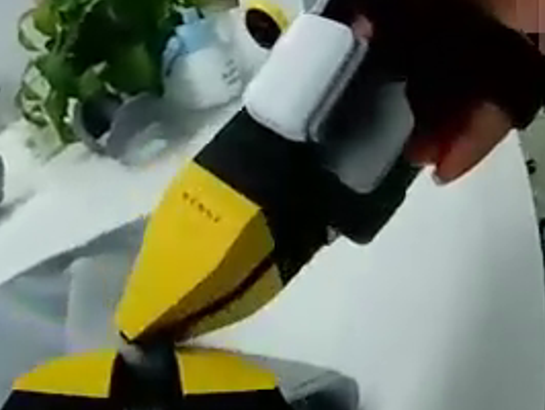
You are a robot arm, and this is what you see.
The surface at column 343, row 396 is more remote from the camera than the surface at column 144, row 306 by 11.0 centimetres.
In this image, the depth of the surface at column 66, row 162 is roughly 64.9 centimetres.
Looking at the surface at column 371, row 285 and the surface at column 146, row 58, what sits nearer the lens is the surface at column 371, row 285.
The distance between the lens and the surface at column 238, row 292 is 12.1 centimetres.
From the viewpoint of this photo, the surface at column 447, row 304 is 25.2 centimetres away.
